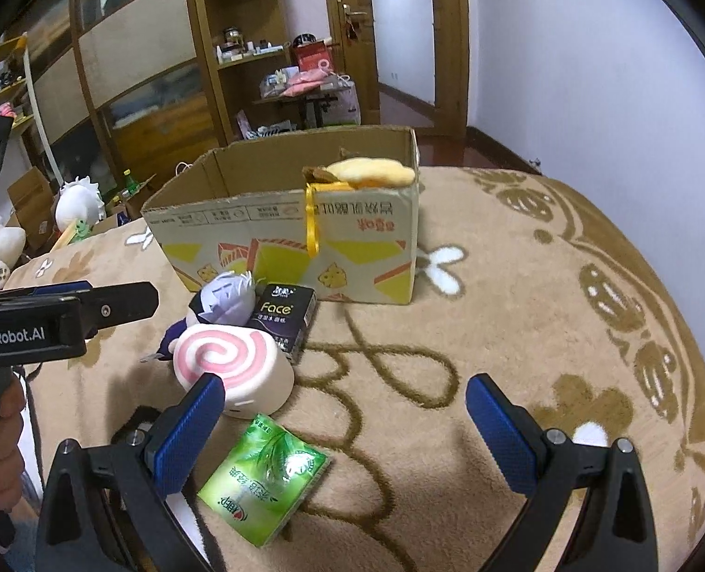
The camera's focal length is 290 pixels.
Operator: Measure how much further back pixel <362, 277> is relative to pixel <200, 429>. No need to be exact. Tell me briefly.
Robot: From the camera, pixel <362, 277> is more distant than pixel <200, 429> by 151 millimetres.
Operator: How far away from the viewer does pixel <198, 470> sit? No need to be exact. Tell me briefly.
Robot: The depth of pixel <198, 470> is 156 millimetres.
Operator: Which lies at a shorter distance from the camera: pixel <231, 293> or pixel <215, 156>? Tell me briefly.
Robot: The nearer to the camera, of pixel <231, 293> and pixel <215, 156>, is pixel <231, 293>.
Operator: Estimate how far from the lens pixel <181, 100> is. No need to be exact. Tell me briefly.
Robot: Looking through the camera, pixel <181, 100> is about 1013 millimetres away.
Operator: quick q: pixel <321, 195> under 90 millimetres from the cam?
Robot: no
